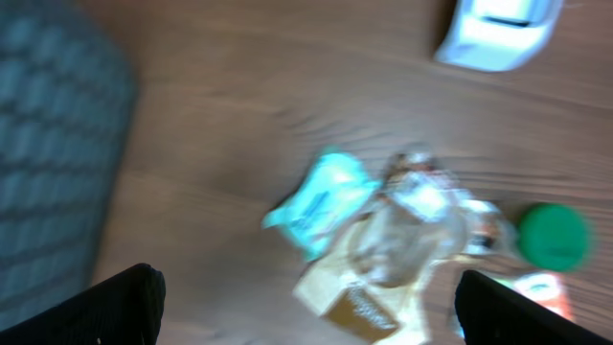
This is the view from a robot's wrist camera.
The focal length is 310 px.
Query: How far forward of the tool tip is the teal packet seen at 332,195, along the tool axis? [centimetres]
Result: approx. 23.6cm
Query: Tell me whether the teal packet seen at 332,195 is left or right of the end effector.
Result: right
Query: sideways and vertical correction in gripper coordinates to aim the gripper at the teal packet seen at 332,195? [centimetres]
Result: right: 2.9cm, down: 10.5cm
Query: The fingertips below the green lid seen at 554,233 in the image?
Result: yes
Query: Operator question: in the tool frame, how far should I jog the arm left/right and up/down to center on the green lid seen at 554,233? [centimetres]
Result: right: 24.0cm, down: 11.2cm
